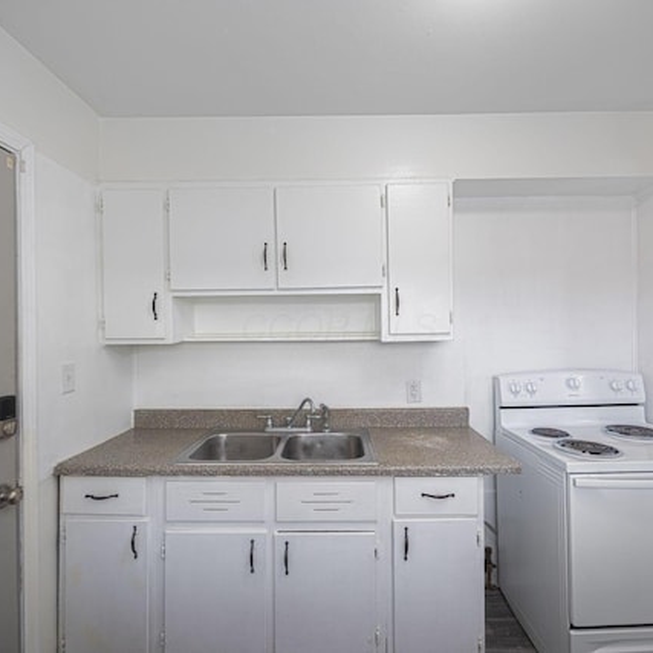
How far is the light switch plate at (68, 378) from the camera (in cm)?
163.5
